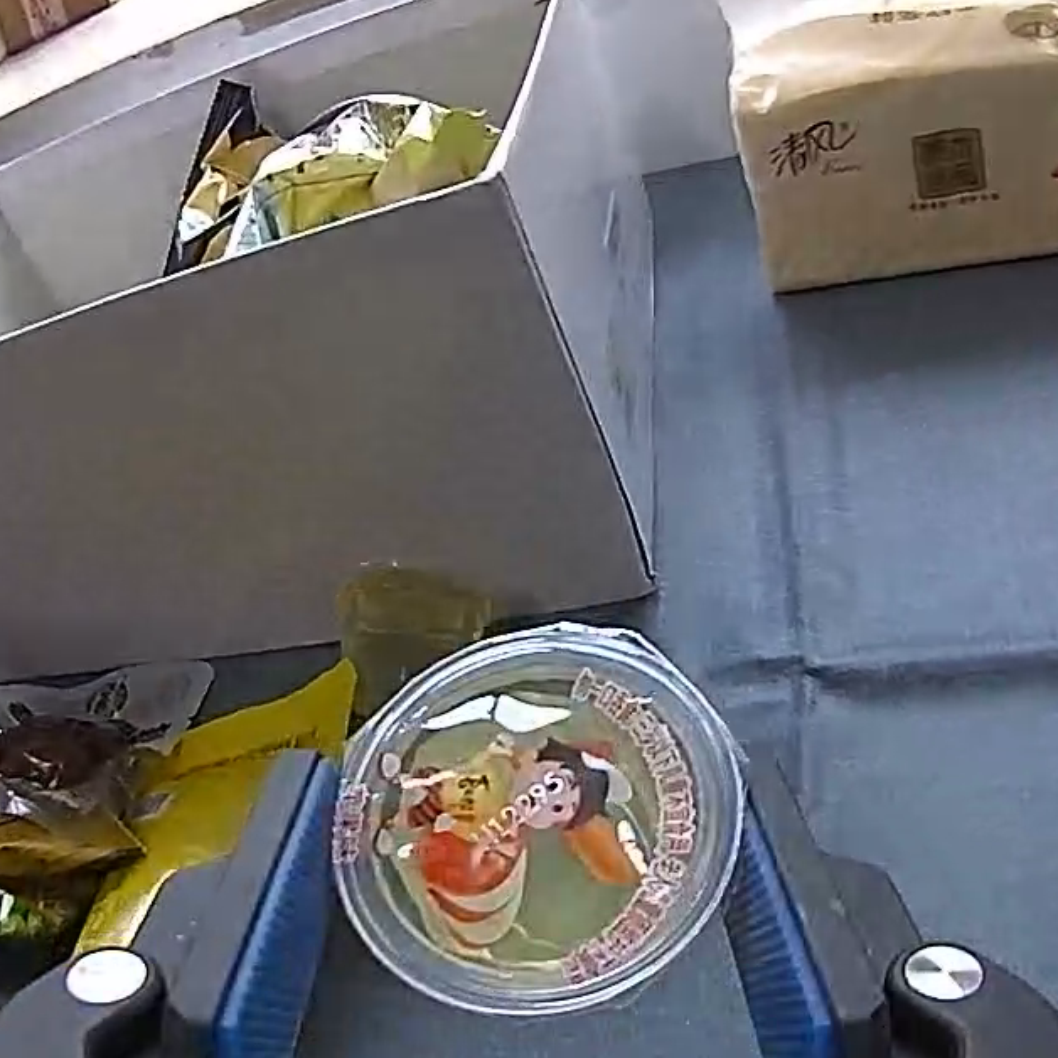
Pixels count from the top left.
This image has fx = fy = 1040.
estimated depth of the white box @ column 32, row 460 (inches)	9.9
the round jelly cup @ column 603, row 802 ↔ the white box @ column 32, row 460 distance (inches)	8.0
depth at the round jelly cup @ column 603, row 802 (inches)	4.3
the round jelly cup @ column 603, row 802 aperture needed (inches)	1.8
